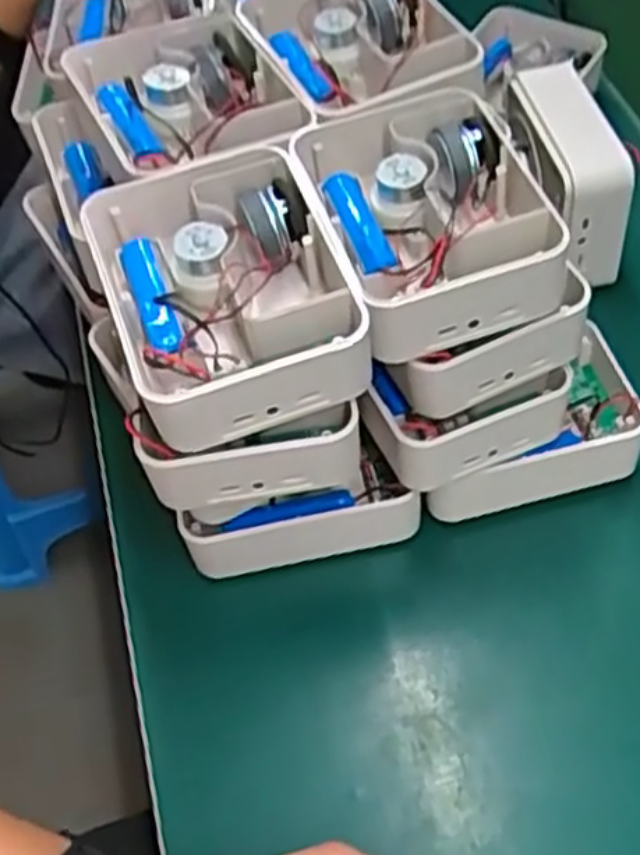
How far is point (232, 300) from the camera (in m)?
0.398
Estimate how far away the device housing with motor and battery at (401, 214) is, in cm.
45.0
